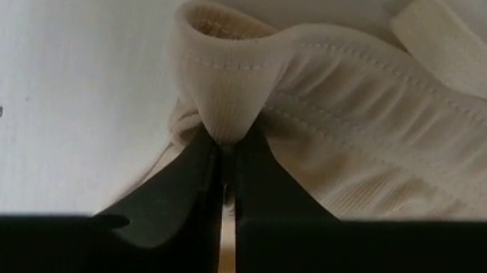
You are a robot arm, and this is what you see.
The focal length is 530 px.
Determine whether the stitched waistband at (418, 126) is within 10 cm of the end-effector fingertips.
yep
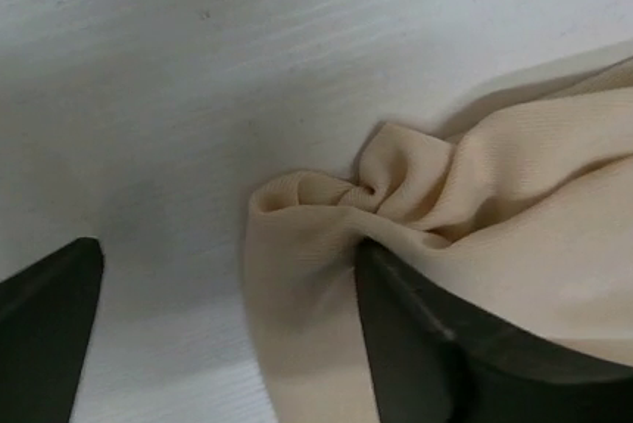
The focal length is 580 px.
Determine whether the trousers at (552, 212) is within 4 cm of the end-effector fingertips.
nope
